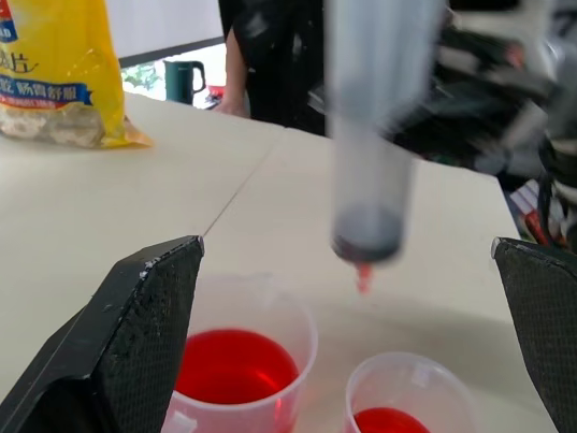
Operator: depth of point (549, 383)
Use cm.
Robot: 7.6 cm.
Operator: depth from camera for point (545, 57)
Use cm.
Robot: 20.5 cm.
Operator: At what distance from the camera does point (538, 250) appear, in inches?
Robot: 3.2 in.
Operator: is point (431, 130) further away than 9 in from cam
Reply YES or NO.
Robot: NO.
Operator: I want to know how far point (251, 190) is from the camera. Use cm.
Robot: 55.3 cm.
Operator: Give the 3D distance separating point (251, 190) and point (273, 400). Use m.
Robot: 0.380 m.
